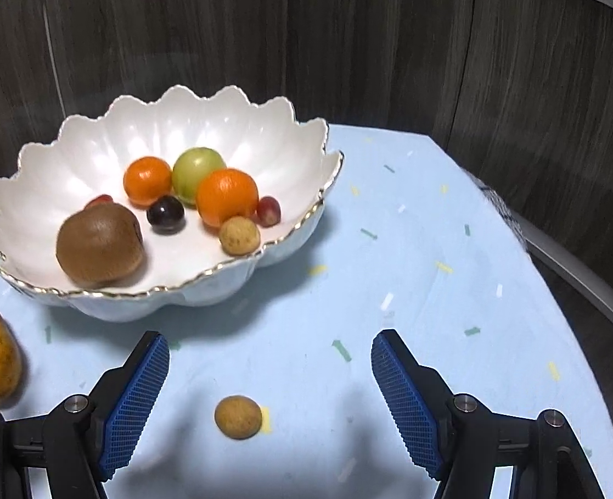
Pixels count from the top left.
depth at the surface at <304, 203> (millimeters):
234
range to the surface at <63, 431> (millimeters):
55
the surface at <128, 169> compared to the surface at <60, 100>, nearer:
surface at <128, 169>
viewer distance to the surface at <50, 70> (millimeters):
345
